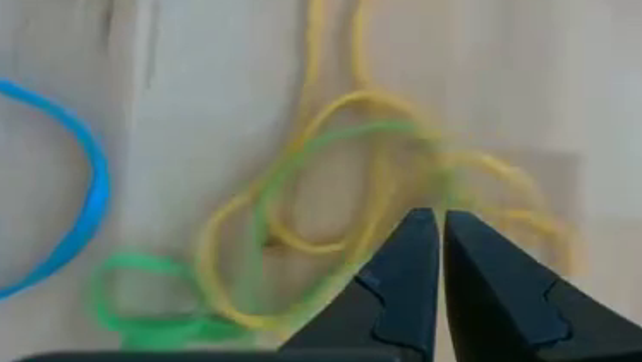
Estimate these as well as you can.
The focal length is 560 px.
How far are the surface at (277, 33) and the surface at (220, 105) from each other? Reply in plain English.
Just about 1.0 inches.
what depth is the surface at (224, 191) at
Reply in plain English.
I'd say 6.4 inches.
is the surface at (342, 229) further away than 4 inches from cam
Yes.
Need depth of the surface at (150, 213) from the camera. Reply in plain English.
6.4 inches, roughly.
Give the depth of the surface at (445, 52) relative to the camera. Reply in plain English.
Roughly 6.4 inches.
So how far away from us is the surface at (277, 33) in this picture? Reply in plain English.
About 6.4 inches.
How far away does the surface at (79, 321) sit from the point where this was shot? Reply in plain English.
The surface at (79, 321) sits about 6.4 inches away.
